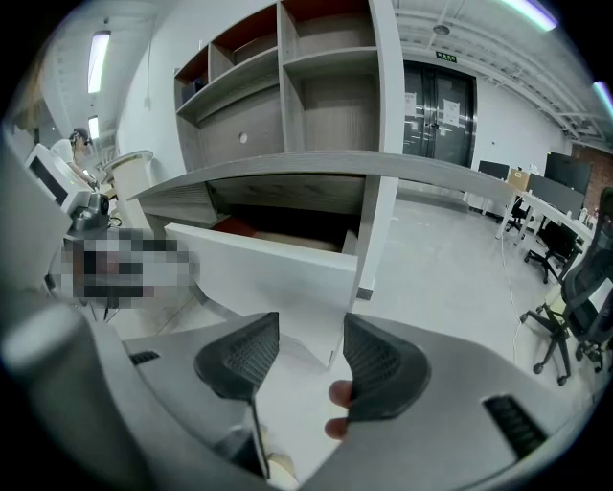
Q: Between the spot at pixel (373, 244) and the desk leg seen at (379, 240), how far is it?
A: 0.033m
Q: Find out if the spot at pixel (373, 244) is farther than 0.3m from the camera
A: yes
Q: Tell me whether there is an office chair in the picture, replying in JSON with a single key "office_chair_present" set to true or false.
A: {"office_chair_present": true}
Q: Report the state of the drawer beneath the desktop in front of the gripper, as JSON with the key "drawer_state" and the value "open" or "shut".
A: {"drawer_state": "open"}
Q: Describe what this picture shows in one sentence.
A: A wide-angle view past two dark gripper jaws shows a grey wood-look desk with shelves above it and a pulled-out white-fronted drawer, in a bright office with more desks and chairs on the right.
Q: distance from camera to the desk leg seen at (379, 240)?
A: 0.566m
